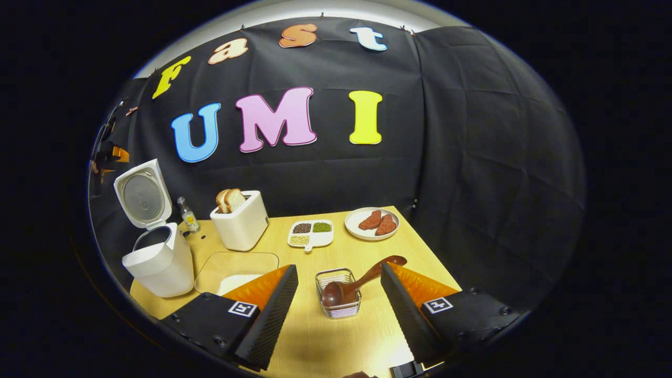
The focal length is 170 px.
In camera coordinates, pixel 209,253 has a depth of 17.8 inches.
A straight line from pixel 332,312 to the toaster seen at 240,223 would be 15.5 inches long.
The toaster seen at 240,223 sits 18.0 inches from the camera.
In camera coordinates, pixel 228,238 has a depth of 18.0 inches.
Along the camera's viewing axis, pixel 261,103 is 23.3 inches out.
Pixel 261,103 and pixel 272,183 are 16.9 inches apart.
